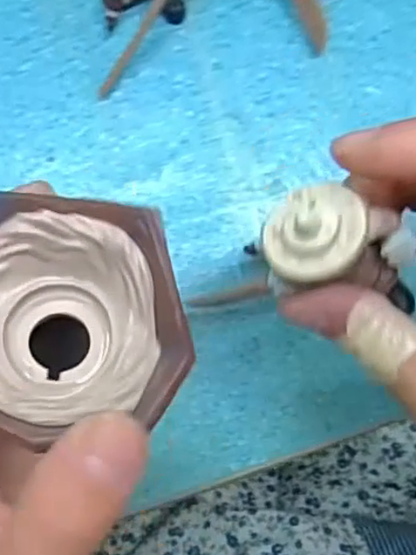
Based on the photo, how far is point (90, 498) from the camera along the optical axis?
134 mm

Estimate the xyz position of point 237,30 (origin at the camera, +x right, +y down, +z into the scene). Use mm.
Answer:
(10, -97, 276)

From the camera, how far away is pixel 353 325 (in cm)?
19.2

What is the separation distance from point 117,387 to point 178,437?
0.358 feet

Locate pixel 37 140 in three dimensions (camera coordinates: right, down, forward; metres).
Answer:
(-0.069, -0.054, 0.260)

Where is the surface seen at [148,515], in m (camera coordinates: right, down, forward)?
(-0.038, 0.155, 0.403)

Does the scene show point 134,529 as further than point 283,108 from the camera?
Yes

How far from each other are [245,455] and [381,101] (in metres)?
0.153

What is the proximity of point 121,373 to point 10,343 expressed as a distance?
0.029 m

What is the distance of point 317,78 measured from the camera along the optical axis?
0.280 meters

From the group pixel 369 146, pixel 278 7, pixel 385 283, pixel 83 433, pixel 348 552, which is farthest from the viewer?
pixel 348 552

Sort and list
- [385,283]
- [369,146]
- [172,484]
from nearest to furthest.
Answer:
[369,146], [385,283], [172,484]

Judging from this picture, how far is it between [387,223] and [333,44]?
0.123 meters

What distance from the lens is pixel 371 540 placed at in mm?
387

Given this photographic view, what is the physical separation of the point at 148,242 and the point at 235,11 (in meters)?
0.155

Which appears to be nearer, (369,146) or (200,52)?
(369,146)

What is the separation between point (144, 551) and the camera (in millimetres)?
386

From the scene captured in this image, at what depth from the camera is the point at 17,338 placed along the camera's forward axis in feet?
0.514

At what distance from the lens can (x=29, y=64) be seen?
0.860ft

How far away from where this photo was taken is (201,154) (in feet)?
0.883

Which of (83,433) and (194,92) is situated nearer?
(83,433)

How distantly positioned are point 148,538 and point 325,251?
28.5 cm

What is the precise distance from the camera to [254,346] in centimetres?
26.5
